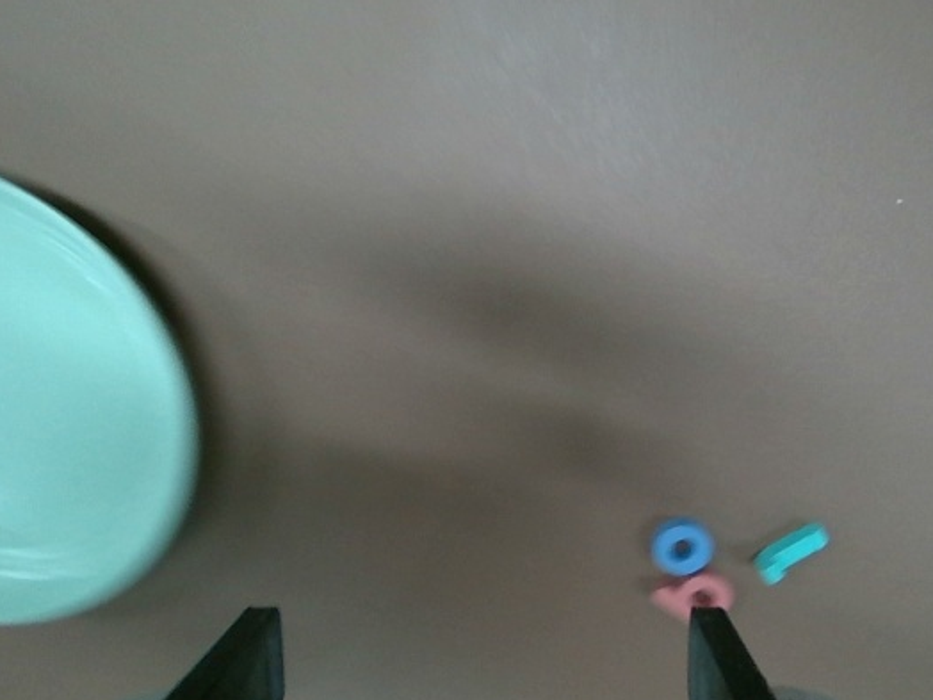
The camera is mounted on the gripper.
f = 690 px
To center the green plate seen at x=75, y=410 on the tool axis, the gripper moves 18.7cm to the left and 2.9cm up.
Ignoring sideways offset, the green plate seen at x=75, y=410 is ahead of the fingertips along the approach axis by 13.5cm.
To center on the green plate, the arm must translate left.
